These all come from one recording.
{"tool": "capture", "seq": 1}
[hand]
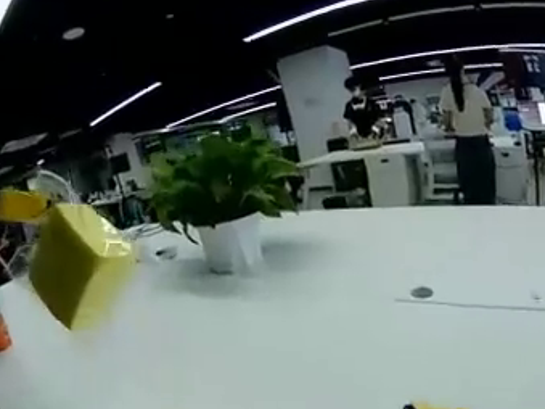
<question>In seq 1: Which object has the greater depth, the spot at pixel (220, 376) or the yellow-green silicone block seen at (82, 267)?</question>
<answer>The spot at pixel (220, 376).</answer>
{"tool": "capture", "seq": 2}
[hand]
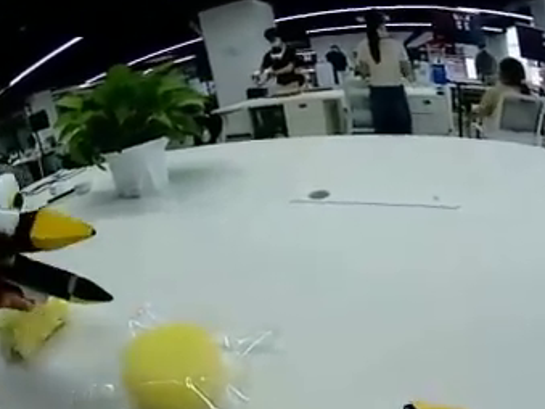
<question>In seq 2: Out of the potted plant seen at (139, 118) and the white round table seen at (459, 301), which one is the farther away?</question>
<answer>The potted plant.</answer>
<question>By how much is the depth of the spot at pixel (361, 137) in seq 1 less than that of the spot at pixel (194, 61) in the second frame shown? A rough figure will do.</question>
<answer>139 cm.</answer>
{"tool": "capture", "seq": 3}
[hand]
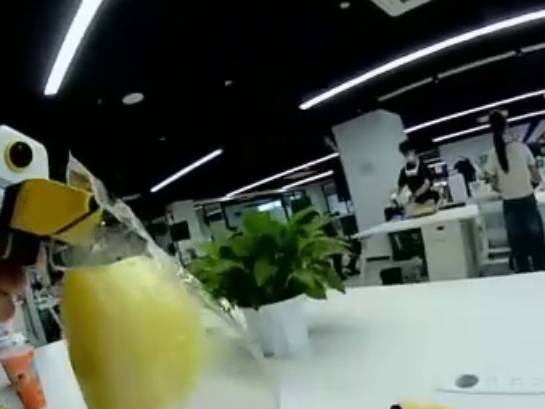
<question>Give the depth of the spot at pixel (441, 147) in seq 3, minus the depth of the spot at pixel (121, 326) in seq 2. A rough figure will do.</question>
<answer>554 cm.</answer>
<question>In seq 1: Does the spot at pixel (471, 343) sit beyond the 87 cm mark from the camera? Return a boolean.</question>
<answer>False</answer>
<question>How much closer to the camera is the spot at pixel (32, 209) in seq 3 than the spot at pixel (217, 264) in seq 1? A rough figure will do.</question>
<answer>66 cm.</answer>
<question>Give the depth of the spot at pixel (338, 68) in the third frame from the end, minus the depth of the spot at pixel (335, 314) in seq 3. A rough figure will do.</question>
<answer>438 cm.</answer>
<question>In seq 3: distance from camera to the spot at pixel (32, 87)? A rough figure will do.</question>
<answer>Approx. 235 cm.</answer>
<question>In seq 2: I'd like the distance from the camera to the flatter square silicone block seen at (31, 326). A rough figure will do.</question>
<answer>Approx. 29 cm.</answer>
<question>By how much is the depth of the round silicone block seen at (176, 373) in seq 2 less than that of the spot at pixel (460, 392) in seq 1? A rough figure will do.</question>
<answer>8 cm.</answer>
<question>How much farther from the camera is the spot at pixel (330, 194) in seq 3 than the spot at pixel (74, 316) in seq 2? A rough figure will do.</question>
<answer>559 cm.</answer>
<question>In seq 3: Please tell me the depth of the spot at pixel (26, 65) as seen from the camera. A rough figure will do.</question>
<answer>Approx. 204 cm.</answer>
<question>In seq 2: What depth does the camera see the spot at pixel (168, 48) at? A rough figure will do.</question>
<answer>Approx. 543 cm.</answer>
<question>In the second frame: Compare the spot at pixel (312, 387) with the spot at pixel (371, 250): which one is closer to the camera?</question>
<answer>The spot at pixel (312, 387).</answer>
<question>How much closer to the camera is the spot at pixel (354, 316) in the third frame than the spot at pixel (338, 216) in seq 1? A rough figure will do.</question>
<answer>23 cm.</answer>
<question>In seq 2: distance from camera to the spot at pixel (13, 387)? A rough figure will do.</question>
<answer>Approx. 23 cm.</answer>
